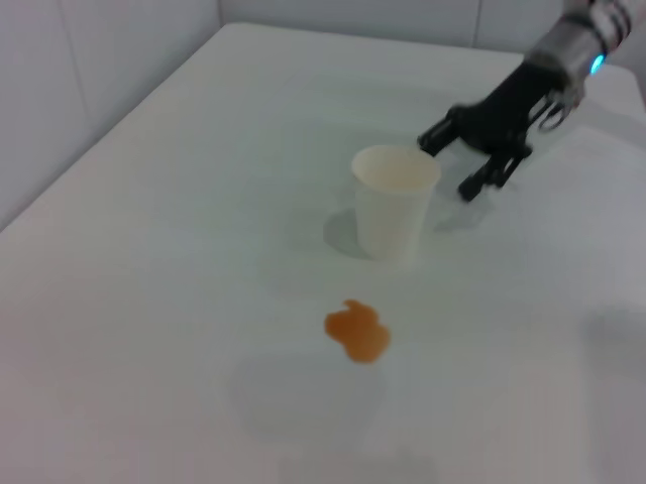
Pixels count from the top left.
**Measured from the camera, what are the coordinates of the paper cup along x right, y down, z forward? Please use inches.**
(2.8, -2.3, 20.6)

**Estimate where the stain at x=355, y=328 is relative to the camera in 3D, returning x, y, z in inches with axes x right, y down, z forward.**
(1.2, 2.6, 18.7)

